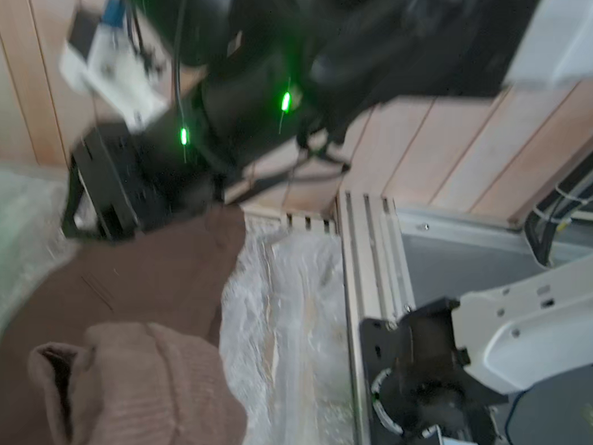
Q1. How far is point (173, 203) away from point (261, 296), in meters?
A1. The distance is about 0.285 meters.

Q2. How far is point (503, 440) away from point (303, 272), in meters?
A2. The distance is about 0.275 meters.

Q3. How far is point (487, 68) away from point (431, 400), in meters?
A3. The distance is about 0.275 meters.

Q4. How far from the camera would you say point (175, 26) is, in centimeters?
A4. Roughly 16.8 centimeters from the viewpoint.

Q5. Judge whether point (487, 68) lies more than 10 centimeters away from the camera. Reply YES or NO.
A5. YES

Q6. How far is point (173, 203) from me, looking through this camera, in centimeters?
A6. Roughly 23.5 centimeters from the viewpoint.

